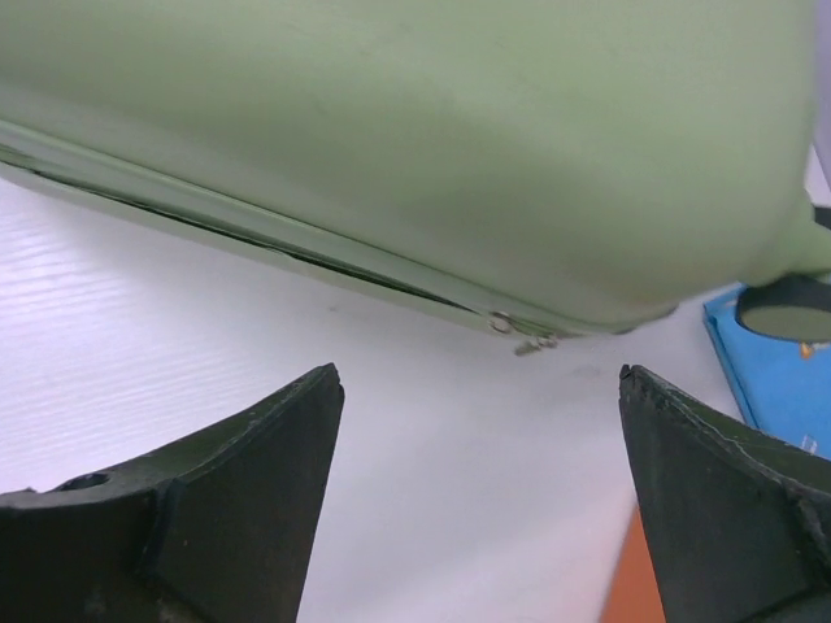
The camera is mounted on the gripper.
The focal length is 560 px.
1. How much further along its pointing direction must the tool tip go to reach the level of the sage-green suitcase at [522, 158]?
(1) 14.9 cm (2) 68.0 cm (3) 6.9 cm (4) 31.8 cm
3
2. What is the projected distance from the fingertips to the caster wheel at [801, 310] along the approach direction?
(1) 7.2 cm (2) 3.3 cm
1
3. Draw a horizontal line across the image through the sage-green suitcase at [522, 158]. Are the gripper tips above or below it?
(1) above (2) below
2
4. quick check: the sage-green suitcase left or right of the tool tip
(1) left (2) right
2
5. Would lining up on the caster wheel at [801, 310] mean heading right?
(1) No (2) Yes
2
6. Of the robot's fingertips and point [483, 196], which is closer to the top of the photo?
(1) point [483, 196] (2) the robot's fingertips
1
